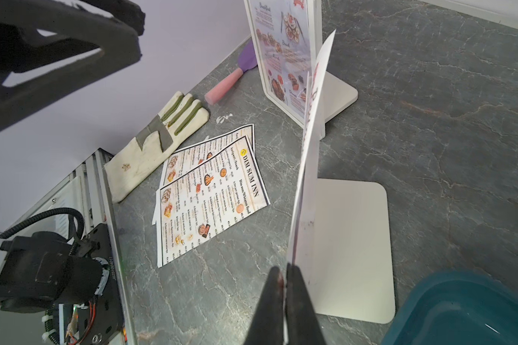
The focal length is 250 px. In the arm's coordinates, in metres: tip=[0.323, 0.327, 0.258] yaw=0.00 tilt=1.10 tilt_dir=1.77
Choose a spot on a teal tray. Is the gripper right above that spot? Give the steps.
Teal tray: at (464, 324)
Where the gripper would land: (360, 311)
Offset right in the picture ~ 0.096 m
Offset up in the picture ~ -0.011 m
Picture right, in the arm's axes = (cos(yaw), sin(yaw)) = (cos(0.00), sin(0.00)) = (1.000, 0.000)
Picture up, in the arm's axes = (-sin(yaw), cos(yaw)) = (0.000, 1.000)
Move = offset right * picture right + offset up * picture up = 0.096 * (1.000, 0.000) + (-0.011) * (0.000, 1.000) = (0.096, -0.011) m
Goal = tip + move = (0.323, 0.327) + (0.096, -0.011) = (0.419, 0.316) m
Distance to move = sqrt(0.096**2 + (-0.011)**2) = 0.097 m
Lined up (within 0.02 m)? 0.097 >= 0.02, so no
